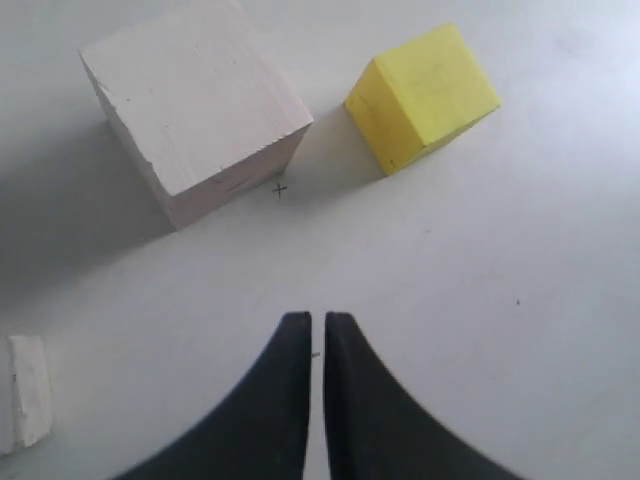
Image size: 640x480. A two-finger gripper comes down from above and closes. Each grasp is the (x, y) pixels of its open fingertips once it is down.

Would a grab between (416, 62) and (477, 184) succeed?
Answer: No

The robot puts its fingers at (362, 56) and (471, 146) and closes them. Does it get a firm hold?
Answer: Yes

